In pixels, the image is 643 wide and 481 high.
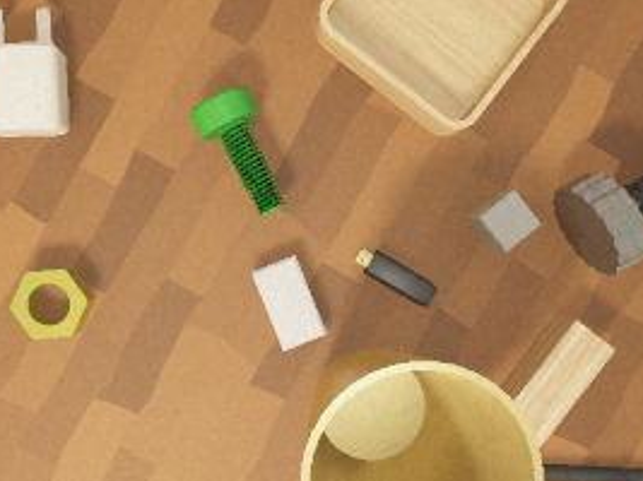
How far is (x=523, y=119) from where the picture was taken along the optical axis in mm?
353

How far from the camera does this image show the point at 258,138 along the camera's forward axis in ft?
1.116

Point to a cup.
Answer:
(413, 472)

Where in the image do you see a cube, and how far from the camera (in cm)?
[504,222], 32.9 cm

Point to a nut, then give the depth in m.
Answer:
(34, 313), 0.320 m

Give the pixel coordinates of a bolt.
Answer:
(239, 143)

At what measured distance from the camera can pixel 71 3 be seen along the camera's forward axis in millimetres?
331

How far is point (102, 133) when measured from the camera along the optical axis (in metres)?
0.333

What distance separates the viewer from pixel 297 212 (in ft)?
1.122

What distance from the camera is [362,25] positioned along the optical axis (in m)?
0.342

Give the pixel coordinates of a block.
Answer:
(290, 301)

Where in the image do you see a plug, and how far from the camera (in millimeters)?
[396,277], 341 millimeters

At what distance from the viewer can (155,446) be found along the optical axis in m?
0.336

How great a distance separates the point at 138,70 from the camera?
334 mm
